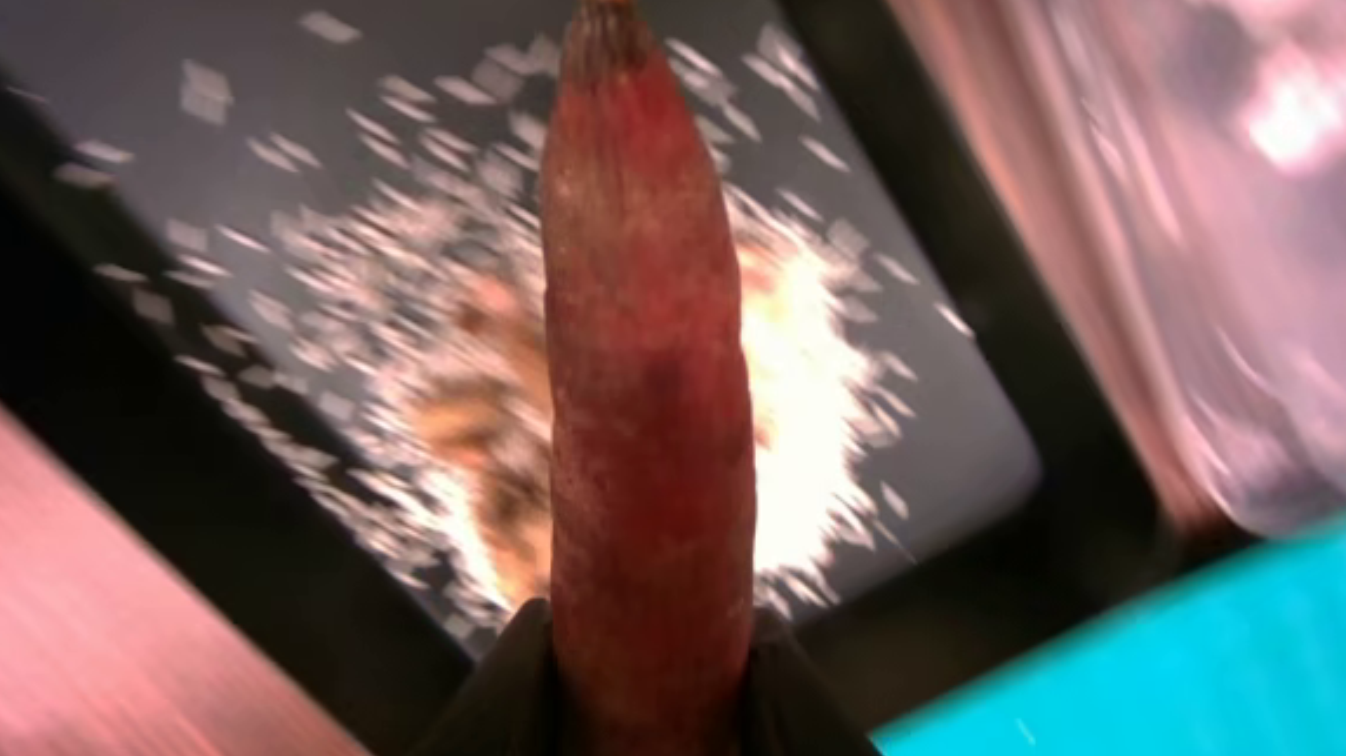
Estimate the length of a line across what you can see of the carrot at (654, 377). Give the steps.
Real span ≈ 1.8 cm
Endpoints: (551, 380), (746, 376)
Apparent span = √((746 - 551)² + (380 - 376)²) = 195 px
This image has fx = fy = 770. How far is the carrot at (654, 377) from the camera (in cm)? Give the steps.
Distance = focal length · real span / apparent span = 770 · 1.8 / 195 = 7.1 cm
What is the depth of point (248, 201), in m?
0.178
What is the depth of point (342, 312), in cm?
18.7
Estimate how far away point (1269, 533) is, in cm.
19.9
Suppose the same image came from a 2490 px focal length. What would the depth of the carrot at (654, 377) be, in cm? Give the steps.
Distance = focal length · real span / apparent span = 2490 · 1.8 / 195 = 23.0 cm
